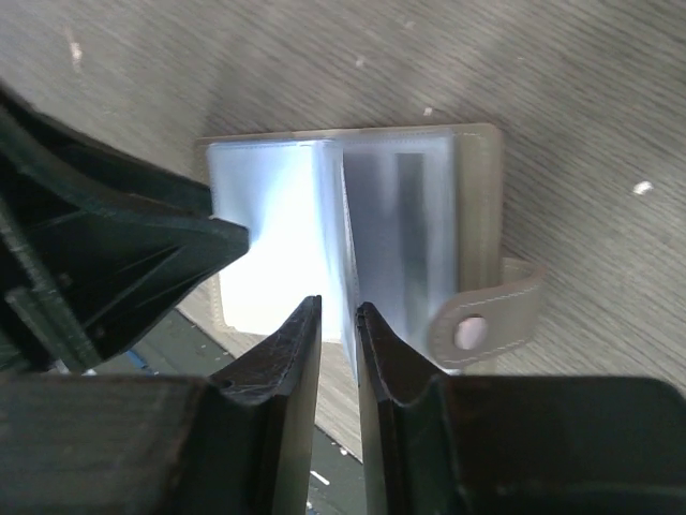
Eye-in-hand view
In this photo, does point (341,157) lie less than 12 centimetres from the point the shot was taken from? No.
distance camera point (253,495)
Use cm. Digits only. 6.2
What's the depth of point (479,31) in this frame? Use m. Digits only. 0.148
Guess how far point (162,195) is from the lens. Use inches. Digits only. 7.3
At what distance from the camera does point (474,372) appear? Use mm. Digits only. 186
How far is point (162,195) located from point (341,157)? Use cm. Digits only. 8.1
